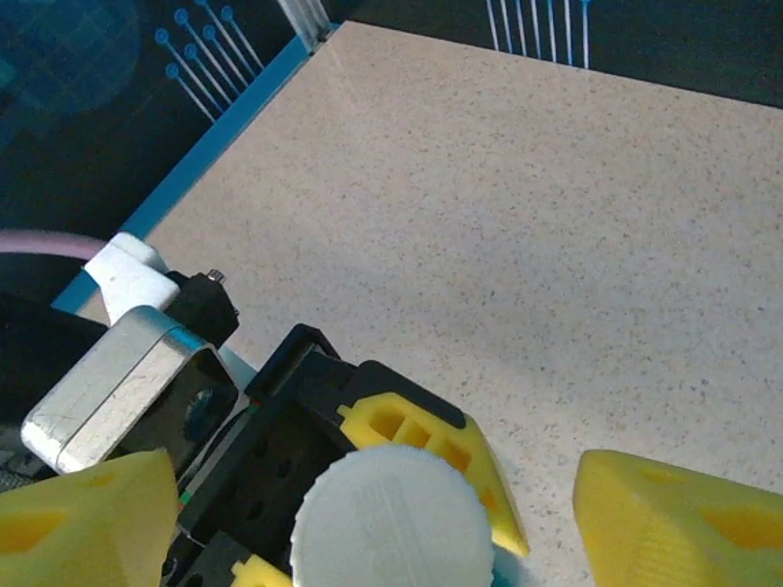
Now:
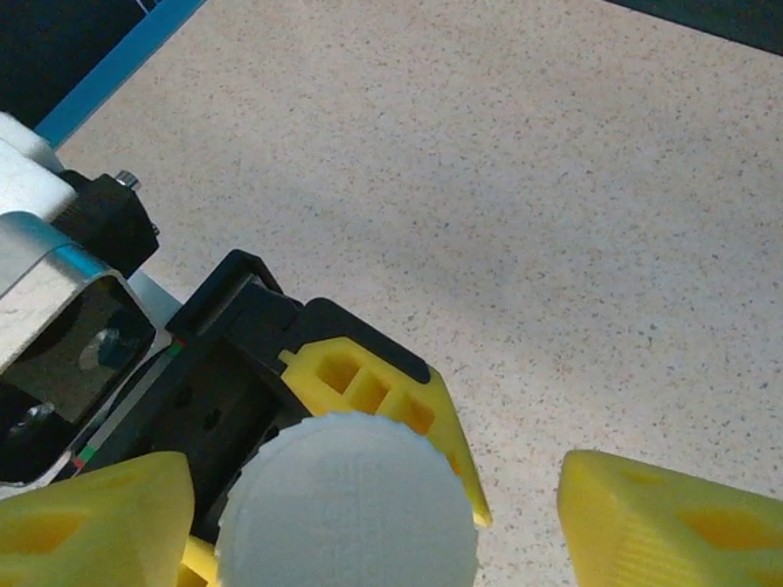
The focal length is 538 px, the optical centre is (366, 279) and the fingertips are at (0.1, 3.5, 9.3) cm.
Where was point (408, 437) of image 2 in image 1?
[435, 464]
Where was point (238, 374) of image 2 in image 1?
[305, 427]
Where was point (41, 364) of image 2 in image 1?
[157, 418]
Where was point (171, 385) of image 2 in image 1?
[250, 438]
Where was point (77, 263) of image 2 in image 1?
[184, 340]
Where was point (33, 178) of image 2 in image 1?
[150, 279]
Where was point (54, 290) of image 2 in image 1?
[169, 360]
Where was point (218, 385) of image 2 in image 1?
[288, 437]
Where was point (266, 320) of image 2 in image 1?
[326, 381]
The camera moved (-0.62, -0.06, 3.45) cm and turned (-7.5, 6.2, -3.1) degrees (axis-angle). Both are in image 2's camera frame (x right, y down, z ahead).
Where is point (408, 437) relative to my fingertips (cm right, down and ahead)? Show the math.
Same point in image 1: (435, 464)
Lens distortion: small
Corrected for the turn = (435, 464) rotated by (7.5, -6.2, 3.1) degrees = (367, 389)
Shift in y = 389 − 437 = -48 px
Pixels from centre = 389 − 279 = 110 px
Depth = (focal length × move down − pixels from centre × move ahead) ÷ shift = (538 × (-0.06) − 110 × 3.45) ÷ (-48) = (-32.28 − 379.5) ÷ (-48) = -411.78 ÷ (-48) = 8.6 cm
Right of the camera = (x − centre x) × depth ÷ focal length = (408 − 366) × 8.6 ÷ 538 = 0.7 cm
Down from the camera = (y − centre y) × depth ÷ focal length = (437 − 279) × 8.6 ÷ 538 = 2.5 cm
Offset = (right, down, depth) − fingertips = (0.7, 2.5, 8.6) − (0.1, 3.5, 9.3) = (0.6, -1.0, -0.7) cm
Between the fingers? maybe
